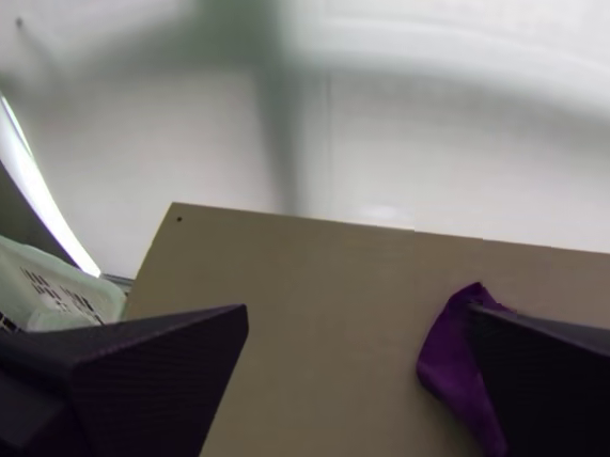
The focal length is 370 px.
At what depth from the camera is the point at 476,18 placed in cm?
27.6

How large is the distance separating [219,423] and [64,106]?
0.462 metres

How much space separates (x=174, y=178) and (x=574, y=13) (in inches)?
21.54

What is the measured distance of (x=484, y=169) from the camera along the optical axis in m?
0.416

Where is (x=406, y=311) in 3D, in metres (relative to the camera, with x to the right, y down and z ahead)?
(0.099, 0.083, 0.348)

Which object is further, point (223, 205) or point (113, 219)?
point (113, 219)

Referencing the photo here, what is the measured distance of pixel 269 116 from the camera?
41.9 cm

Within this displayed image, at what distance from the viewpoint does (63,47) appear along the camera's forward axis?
0.355 m

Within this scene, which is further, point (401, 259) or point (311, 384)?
point (401, 259)

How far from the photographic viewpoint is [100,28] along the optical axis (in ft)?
1.099

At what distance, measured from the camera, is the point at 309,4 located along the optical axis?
0.991 ft

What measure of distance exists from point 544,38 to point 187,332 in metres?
0.381

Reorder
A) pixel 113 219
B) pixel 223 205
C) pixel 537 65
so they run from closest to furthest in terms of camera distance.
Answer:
pixel 537 65 < pixel 223 205 < pixel 113 219

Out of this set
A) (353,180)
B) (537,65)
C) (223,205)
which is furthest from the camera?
(223,205)

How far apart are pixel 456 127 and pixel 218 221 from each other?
30.1 cm

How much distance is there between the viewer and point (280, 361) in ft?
1.079

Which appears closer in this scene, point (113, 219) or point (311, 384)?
point (311, 384)

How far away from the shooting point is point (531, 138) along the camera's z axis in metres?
0.362

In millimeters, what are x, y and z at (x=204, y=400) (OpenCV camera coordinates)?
(-26, 42, 82)

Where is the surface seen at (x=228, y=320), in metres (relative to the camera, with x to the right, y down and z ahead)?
(-0.021, 0.025, 0.095)

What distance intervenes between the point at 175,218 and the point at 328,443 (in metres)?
0.318

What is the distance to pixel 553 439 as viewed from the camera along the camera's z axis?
0.172 feet

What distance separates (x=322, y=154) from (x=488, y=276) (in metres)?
0.246
